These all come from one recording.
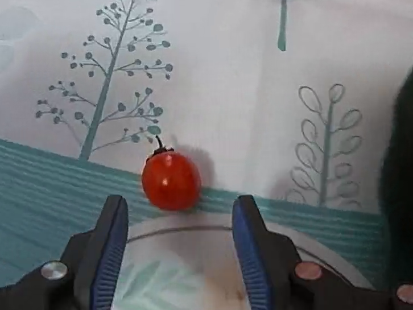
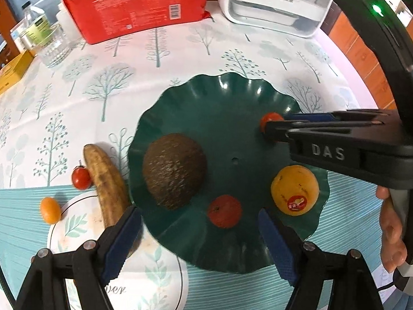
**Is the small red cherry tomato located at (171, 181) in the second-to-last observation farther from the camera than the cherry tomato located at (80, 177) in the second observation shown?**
Nope

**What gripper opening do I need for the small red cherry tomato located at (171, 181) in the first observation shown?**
2.9 centimeters

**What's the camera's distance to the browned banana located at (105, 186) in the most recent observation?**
16.8 centimeters

